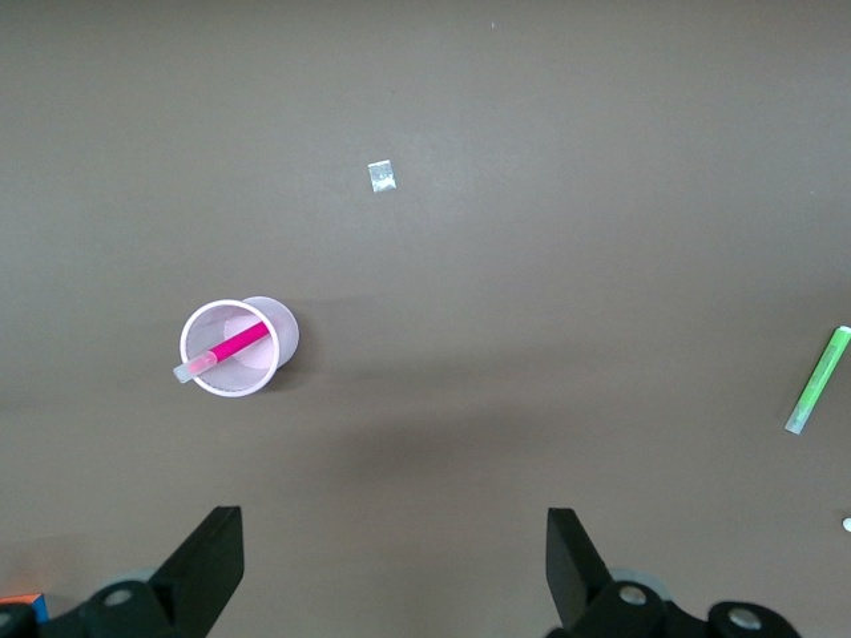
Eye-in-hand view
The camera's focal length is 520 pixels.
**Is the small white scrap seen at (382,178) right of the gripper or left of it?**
Left.

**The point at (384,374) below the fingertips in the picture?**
No.

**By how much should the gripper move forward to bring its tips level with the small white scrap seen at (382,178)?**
39.3 centimetres.

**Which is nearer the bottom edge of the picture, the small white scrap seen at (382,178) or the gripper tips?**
The gripper tips.

